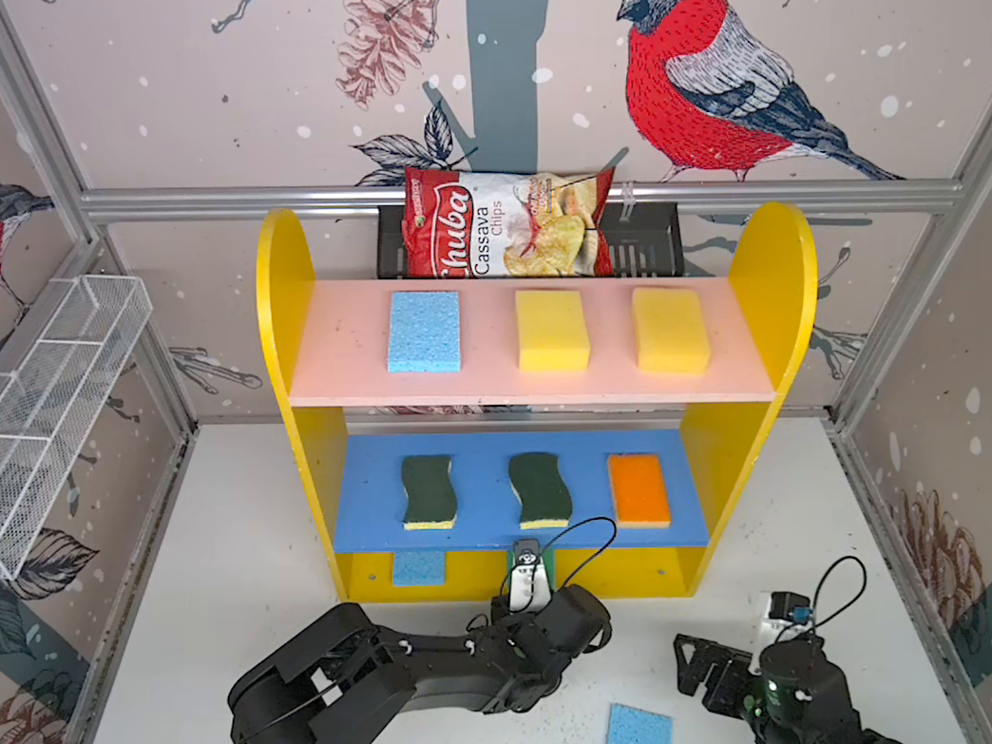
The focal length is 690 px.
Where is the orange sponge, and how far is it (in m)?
(639, 485), 0.933 m
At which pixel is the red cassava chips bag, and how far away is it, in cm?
(458, 224), 89.0 cm
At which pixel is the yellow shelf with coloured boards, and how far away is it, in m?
(437, 429), 1.255 m
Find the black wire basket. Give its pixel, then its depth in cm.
(649, 243), 95.6 cm
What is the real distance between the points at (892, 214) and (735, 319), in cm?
42.5
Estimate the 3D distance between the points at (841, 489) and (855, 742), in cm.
62.6
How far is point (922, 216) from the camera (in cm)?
98.8
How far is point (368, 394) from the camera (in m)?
0.688
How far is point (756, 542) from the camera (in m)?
1.064
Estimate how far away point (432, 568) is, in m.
1.003
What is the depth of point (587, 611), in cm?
72.6
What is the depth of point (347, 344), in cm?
74.5
